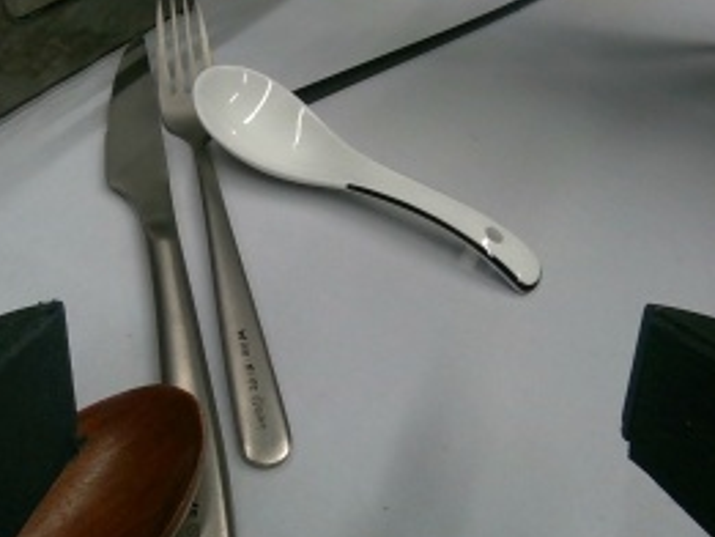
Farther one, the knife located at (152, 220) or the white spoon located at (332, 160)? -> Measured from the camera, the farther of the knife located at (152, 220) and the white spoon located at (332, 160) is the white spoon.
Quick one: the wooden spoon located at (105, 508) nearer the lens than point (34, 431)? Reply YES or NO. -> NO
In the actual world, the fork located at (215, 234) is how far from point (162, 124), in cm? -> Measured in 3D, the distance from the fork located at (215, 234) to point (162, 124) is 6.4 centimetres.
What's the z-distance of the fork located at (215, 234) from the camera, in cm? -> Seen from the camera, the fork located at (215, 234) lies at a depth of 18.5 centimetres.
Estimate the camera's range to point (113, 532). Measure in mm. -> Measured from the camera, point (113, 532) is 105 millimetres away.
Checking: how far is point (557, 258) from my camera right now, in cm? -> Measured from the camera, point (557, 258) is 21.5 centimetres away.
